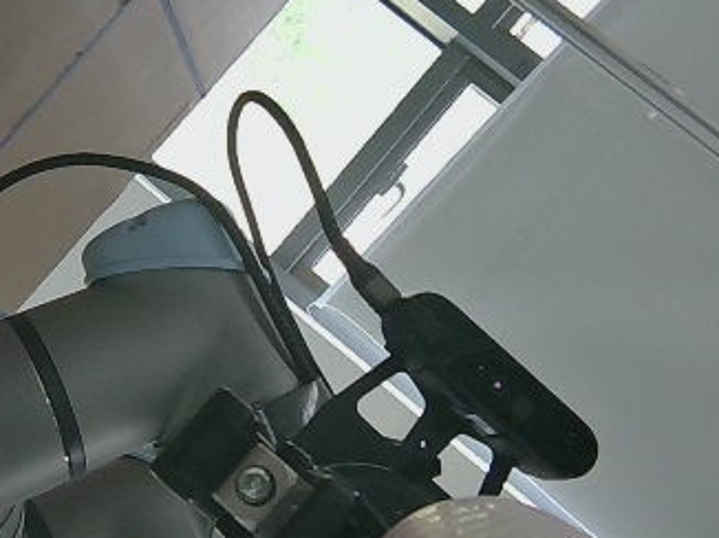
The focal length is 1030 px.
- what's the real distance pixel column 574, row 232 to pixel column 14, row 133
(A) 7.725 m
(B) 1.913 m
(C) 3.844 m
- (B) 1.913 m
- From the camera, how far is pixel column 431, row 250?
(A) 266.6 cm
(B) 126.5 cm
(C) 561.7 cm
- (A) 266.6 cm
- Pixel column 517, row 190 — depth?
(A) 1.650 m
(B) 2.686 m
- (B) 2.686 m
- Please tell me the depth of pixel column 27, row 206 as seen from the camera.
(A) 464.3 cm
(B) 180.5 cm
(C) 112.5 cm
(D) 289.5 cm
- (C) 112.5 cm
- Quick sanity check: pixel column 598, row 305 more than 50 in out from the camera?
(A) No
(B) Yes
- (B) Yes
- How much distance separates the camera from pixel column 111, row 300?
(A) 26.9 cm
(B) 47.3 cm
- (B) 47.3 cm
